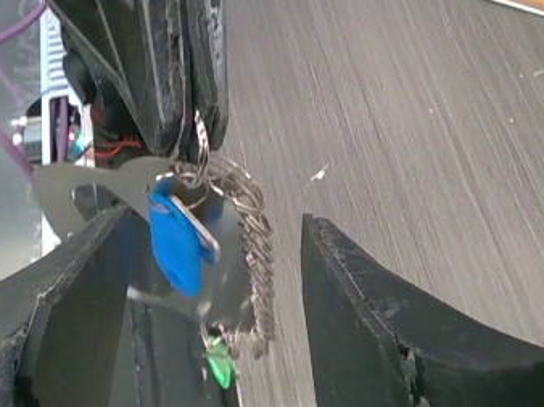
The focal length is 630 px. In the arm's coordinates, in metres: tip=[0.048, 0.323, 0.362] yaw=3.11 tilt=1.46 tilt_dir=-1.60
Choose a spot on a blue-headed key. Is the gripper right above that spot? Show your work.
Blue-headed key: pixel (177, 240)
Going straight down, the gripper lands at: (223, 315)
Gap right in the picture ≈ -0.011 m
Gap up in the picture ≈ 0.011 m
Picture right, in the arm's axes = (cos(yaw), sin(yaw)) = (cos(3.11), sin(3.11)) = (-1.000, 0.032)
Picture up, in the arm's axes = (-sin(yaw), cos(yaw)) = (-0.032, -1.000)
Move = gap right × picture right + gap up × picture up = -0.011 × (-1.000, 0.032) + 0.011 × (-0.032, -1.000) = (0.011, -0.011) m
Goal = tip + move = (0.048, 0.323) + (0.011, -0.011) = (0.059, 0.312) m
Length of the move = √(0.011² + (-0.011)²) = 0.016 m
Lined up (within 0.02 m)? 0.016 < 0.02, so yes
